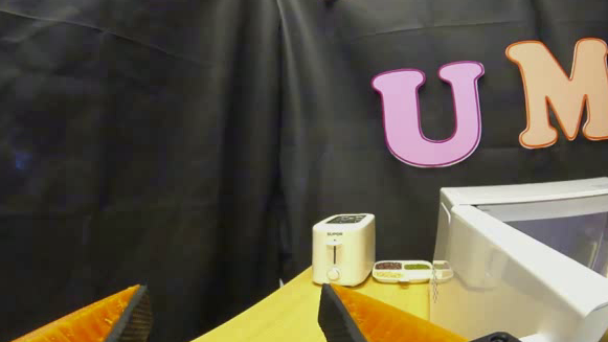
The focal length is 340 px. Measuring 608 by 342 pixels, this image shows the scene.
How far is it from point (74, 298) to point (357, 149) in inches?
31.97

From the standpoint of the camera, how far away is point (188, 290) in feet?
2.19

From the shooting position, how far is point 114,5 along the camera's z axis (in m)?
0.50

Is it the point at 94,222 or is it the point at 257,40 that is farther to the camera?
the point at 257,40

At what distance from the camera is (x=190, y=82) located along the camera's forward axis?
2.282 feet

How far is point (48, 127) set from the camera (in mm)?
407

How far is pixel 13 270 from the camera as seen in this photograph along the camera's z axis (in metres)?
0.34

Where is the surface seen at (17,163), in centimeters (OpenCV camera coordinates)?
(-41.6, -0.2, 36.0)

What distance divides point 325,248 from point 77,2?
2.540 feet

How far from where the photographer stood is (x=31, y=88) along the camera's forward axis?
37.5 centimetres

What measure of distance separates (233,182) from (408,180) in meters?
0.47

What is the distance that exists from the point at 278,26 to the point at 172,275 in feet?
3.05

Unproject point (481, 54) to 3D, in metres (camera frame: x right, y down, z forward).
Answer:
(0.503, -0.332, 0.772)

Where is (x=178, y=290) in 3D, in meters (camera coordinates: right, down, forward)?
(-0.253, 0.297, 0.640)

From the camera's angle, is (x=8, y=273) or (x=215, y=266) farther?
(x=215, y=266)

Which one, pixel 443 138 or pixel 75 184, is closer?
pixel 75 184

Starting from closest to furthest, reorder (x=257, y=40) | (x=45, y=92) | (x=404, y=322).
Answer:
(x=404, y=322) → (x=45, y=92) → (x=257, y=40)

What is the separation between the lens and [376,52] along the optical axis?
921mm

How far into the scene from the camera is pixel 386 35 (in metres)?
0.90

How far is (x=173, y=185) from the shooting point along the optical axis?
0.65m

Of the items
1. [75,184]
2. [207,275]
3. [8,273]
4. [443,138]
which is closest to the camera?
[8,273]

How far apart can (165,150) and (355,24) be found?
0.72m

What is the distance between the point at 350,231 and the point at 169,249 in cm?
38.9
